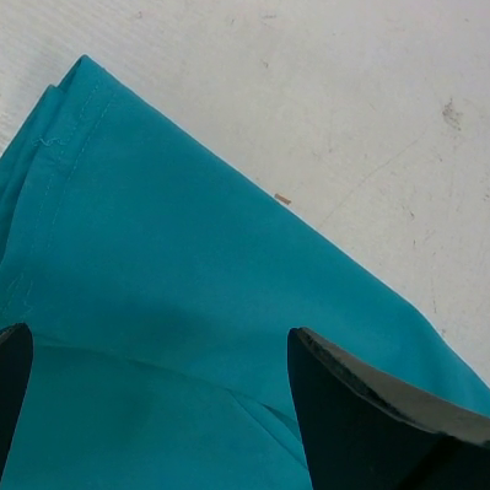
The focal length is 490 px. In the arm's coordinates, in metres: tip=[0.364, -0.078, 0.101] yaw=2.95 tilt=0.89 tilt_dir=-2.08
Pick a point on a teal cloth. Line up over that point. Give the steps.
Teal cloth: at (159, 279)
Where the gripper would land: (107, 307)
Gap right in the picture ≈ 0.024 m
Gap up in the picture ≈ 0.013 m
Picture right, in the arm's axes = (cos(yaw), sin(yaw)) = (cos(2.95), sin(2.95)) = (-0.982, 0.190)
Picture up, in the arm's axes = (-sin(yaw), cos(yaw)) = (-0.190, -0.982)
Move = gap right · picture right + gap up · picture up = 0.024 · (-0.982, 0.190) + 0.013 · (-0.190, -0.982) = (-0.026, -0.008) m
Goal = tip + move = (0.364, -0.078) + (-0.026, -0.008) = (0.338, -0.086) m
Length of the move = √((-0.026)² + (-0.008)²) = 0.027 m
Already lined up (within 0.02 m)? 0.027 ≥ 0.02, so no
